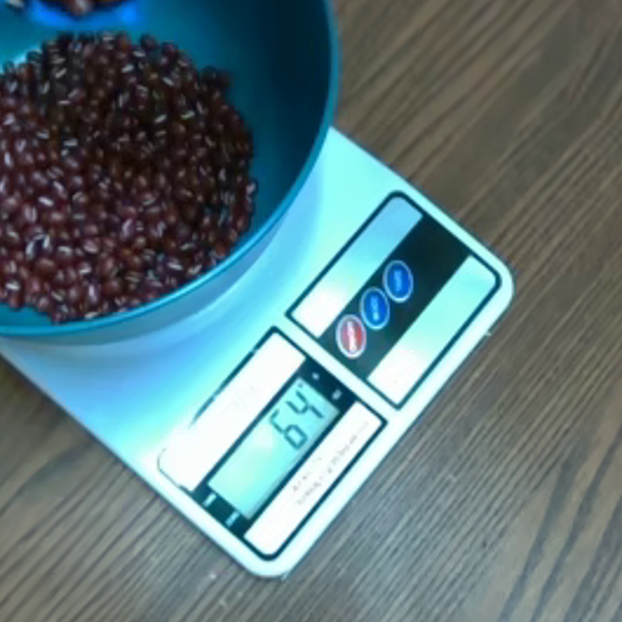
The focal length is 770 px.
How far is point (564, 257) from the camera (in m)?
0.313
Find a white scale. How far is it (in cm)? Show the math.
Pixel: (280, 386)
Endpoints: (130, 465), (389, 171)
Apparent size = √((389 - 130)² + (465 - 171)²) = 392 px
Real size ≈ 15.1 cm
Distance = focal length · real size / apparent size = 770 · 15.1 / 392 = 29.7 cm
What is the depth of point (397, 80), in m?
0.332
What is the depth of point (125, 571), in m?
0.286
